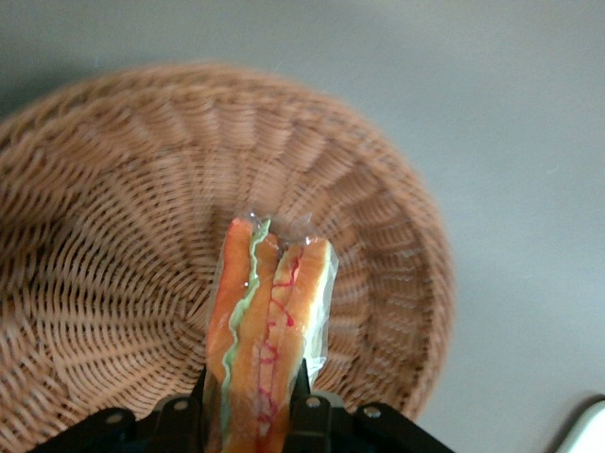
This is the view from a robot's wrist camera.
the point at <508, 366> rearward offset from the point at <453, 84>: 2.9 inches
distance from camera to the point at <58, 44>: 7.8 inches
camera range to the point at <576, 39>: 10.4 inches
camera-to-point at <557, 159> distance: 11.2 inches
